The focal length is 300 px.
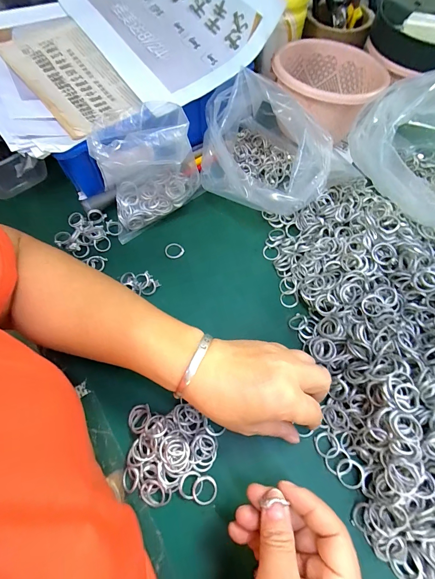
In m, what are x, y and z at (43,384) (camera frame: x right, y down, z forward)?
(-0.119, 0.065, 0.204)

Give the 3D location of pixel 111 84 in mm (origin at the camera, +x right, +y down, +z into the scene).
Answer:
(-133, -258, 374)

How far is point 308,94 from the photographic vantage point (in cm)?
35.6

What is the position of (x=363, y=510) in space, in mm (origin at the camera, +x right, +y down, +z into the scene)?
(123, 187, 252)

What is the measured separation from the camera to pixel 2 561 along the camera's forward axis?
143mm

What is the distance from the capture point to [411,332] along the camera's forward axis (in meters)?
0.281

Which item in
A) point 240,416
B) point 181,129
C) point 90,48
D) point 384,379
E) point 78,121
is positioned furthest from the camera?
point 90,48

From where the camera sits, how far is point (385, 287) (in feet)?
0.986

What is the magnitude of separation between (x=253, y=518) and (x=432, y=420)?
15.7 centimetres

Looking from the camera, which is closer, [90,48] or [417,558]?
[417,558]

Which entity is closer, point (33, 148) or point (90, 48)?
point (33, 148)

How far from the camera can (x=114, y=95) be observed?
1.194ft

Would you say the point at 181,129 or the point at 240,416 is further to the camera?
the point at 181,129

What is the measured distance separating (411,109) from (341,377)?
26.9cm

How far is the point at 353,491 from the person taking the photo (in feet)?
0.846

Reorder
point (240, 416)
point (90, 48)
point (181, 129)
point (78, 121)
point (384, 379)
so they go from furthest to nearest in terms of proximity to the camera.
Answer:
point (90, 48), point (78, 121), point (181, 129), point (384, 379), point (240, 416)

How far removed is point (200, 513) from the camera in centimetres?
25.1

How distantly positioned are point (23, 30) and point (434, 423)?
65.6cm

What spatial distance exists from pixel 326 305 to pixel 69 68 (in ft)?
1.399

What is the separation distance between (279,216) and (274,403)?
24.6cm

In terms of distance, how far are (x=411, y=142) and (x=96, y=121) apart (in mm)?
414

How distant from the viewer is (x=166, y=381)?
227 millimetres

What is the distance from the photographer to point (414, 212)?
32.6 cm
